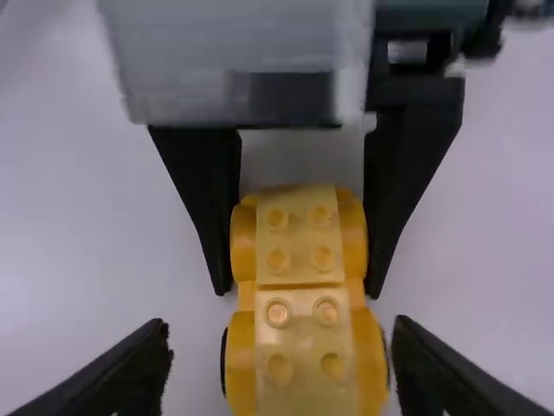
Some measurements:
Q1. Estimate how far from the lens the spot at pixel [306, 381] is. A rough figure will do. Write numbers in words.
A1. eleven centimetres

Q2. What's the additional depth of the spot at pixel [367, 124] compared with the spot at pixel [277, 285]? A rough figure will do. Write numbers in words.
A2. eight centimetres

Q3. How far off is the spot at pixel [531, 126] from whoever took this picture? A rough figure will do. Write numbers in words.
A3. nineteen centimetres

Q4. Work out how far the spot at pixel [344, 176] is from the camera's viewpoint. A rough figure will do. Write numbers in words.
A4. eighteen centimetres

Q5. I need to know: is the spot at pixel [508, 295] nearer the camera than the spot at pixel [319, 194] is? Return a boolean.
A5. false

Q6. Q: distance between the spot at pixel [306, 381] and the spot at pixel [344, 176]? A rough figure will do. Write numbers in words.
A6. eleven centimetres

